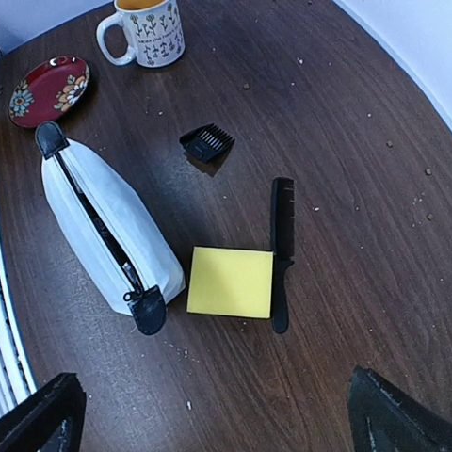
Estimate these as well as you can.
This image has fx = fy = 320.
[request] If y grows downward from the top of the photo, does the yellow sponge block seen at (230, 282) have a bigger y than the black comb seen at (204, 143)?
[reply] yes
[request] To carry something from the black comb over to the white pouch, which direction in the camera image does the arm travel, left or right?
[reply] left
[request] Scanning the image like a line of English text, which would you come to first, the white pouch or the yellow sponge block seen at (230, 282)?
[reply] the white pouch
